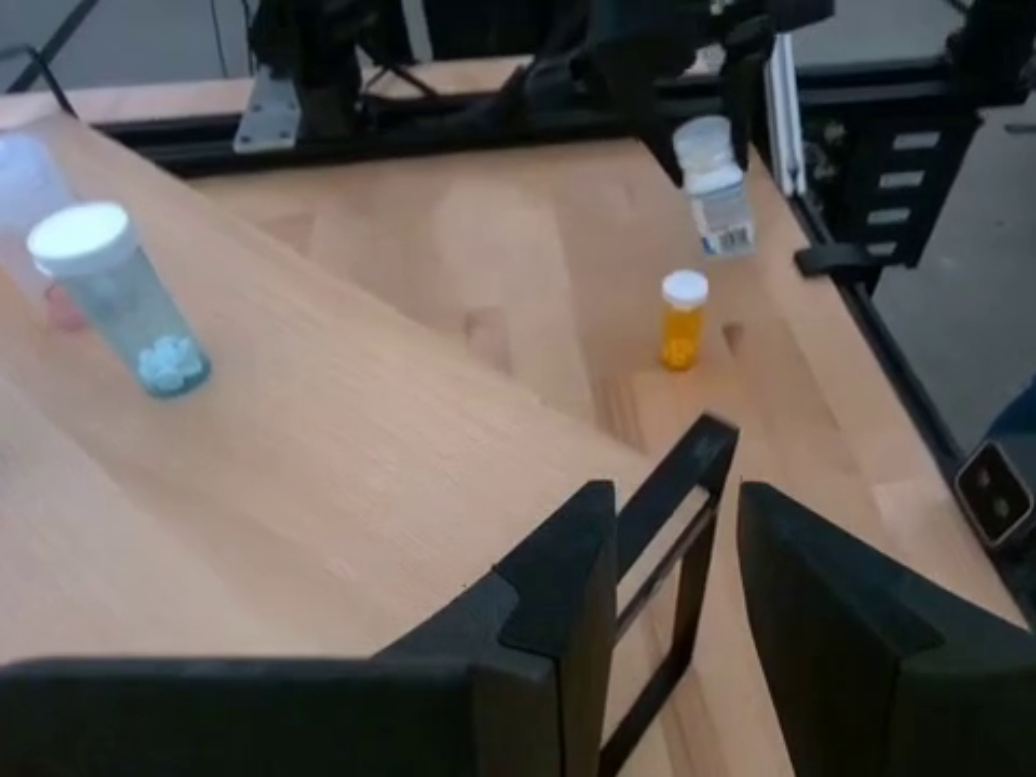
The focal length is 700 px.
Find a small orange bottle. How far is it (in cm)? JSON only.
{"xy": [683, 283], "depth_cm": 41.0}
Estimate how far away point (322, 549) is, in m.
0.205
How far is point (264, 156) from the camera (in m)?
0.591
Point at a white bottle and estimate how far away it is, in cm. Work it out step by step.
Position in the image: (721, 208)
Edge pixels: (689, 195), (743, 181)
Size in the image = √((743 − 689)² + (195 − 181)²) = 56 px
Actual size ≈ 3.6 cm
Depth = focal length × actual size ÷ size in the image = 700 × 3.6 ÷ 56 = 45.0 cm
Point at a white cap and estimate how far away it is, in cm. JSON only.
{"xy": [83, 240], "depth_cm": 19.7}
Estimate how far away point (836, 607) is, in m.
0.071
